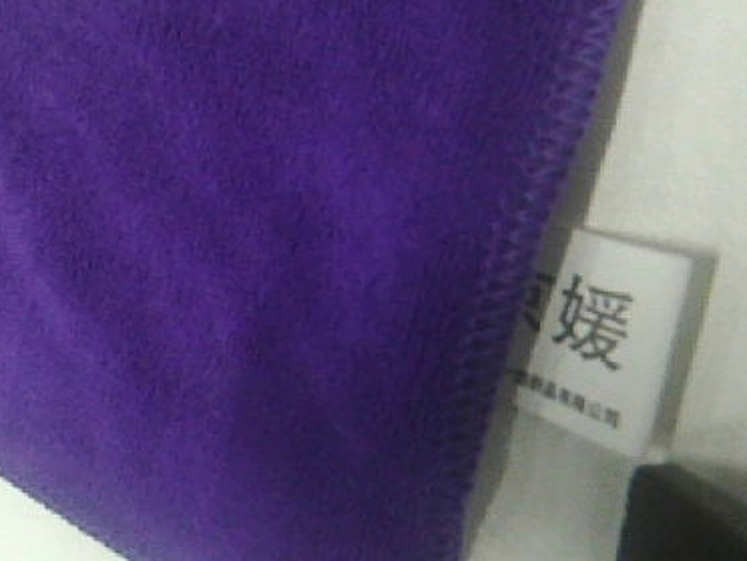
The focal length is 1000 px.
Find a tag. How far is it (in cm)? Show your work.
Location: (601, 320)
Edge pixels: (574, 431), (622, 240)
Apparent span = sqrt((622 - 574)**2 + (431 - 240)**2) = 197 px
True span ~ 2.2 cm
Depth = focal length * true span / apparent span = 1000 * 2.2 / 197 = 11.2 cm
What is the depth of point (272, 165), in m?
0.134
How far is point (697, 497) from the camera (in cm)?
10.7
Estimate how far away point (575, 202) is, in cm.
10.8
